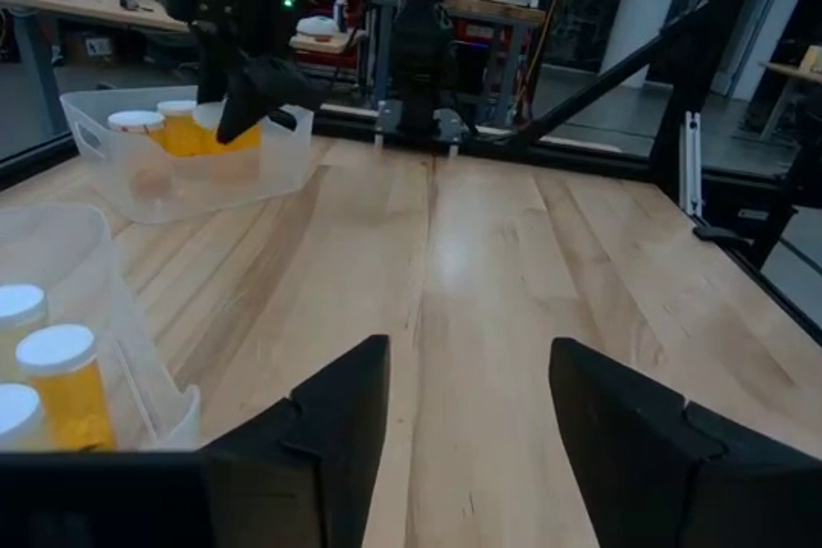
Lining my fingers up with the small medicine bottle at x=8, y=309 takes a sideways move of twenty centimetres to the left.
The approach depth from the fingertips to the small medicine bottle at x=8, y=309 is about ten centimetres.
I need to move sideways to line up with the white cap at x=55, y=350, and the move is seventeen centimetres to the left.
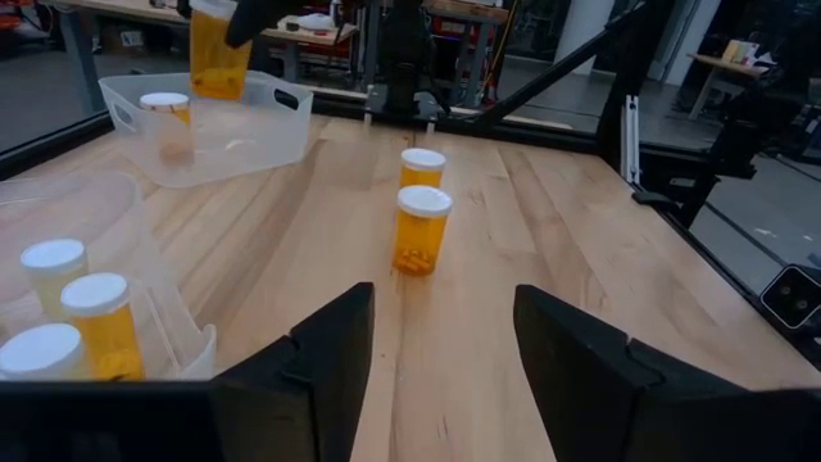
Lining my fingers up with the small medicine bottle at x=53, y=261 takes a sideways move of twenty centimetres to the left.
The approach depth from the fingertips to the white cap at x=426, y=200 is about twenty-three centimetres.
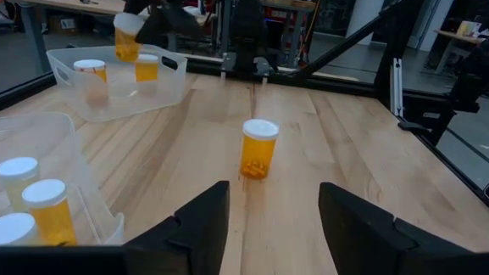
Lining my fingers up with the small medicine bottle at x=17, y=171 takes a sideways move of twenty centimetres to the left.
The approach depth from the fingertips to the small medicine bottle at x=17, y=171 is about ten centimetres.
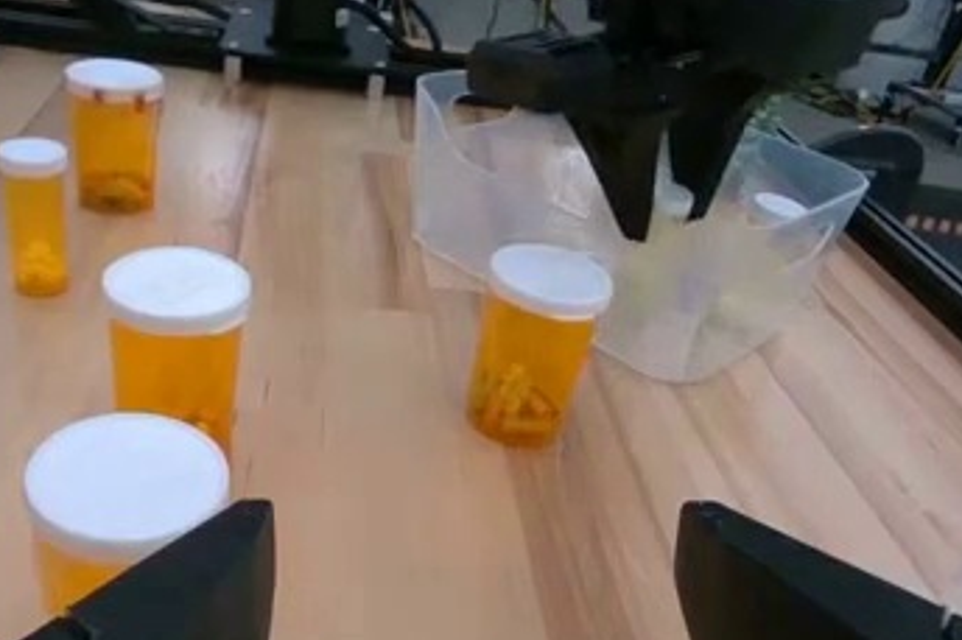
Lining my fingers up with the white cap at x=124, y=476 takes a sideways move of eight centimetres to the left.
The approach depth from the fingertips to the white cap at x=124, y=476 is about ten centimetres.
